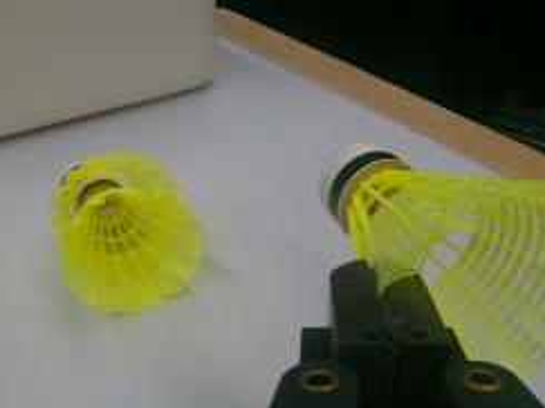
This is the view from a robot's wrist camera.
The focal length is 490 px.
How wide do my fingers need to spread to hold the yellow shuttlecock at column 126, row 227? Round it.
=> 6 cm
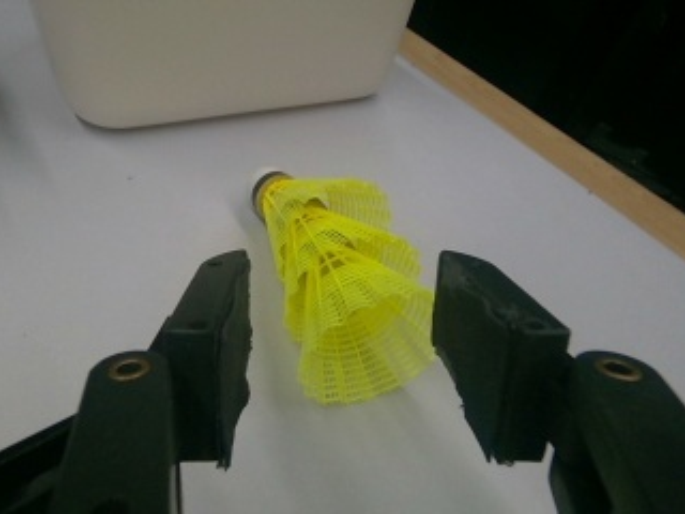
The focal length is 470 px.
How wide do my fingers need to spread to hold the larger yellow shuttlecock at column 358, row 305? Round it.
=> 6 cm
